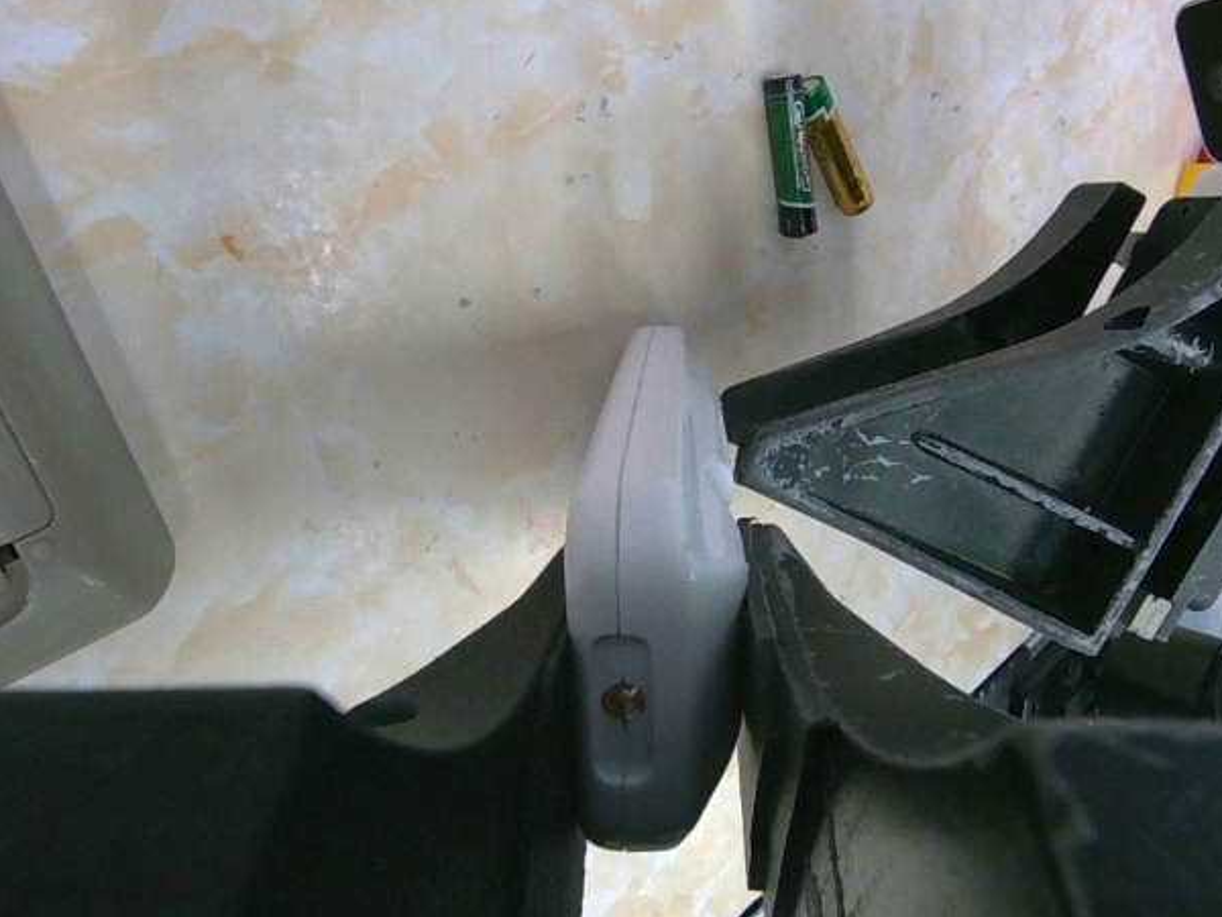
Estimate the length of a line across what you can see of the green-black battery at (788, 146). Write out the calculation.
Actual span ~ 4.2 cm
Endpoints: (782, 76), (797, 236)
Span in the image = sqrt((797 - 782)**2 + (236 - 76)**2) = 161 px
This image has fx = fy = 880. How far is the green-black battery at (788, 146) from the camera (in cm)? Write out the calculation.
Depth = focal length * actual span / span in the image = 880 * 4.2 / 161 = 23.0 cm
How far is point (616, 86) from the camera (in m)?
0.201
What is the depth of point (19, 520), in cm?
11.6
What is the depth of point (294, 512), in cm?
16.6
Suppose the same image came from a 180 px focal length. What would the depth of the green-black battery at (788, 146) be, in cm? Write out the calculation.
Depth = focal length * actual span / span in the image = 180 * 4.2 / 161 = 4.7 cm
